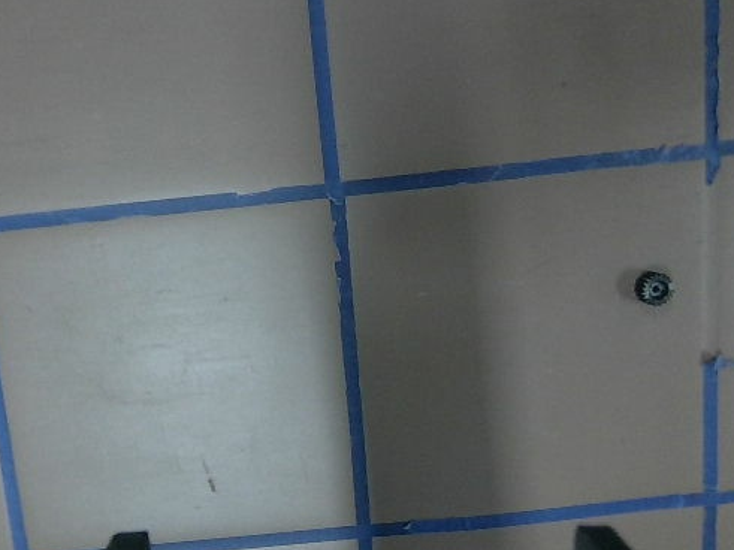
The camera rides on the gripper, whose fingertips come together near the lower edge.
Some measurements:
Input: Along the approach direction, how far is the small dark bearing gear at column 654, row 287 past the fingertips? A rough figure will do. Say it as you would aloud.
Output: Twenty-nine centimetres
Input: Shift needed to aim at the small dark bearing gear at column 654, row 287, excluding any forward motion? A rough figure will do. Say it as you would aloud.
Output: Twenty-one centimetres to the right, three centimetres up
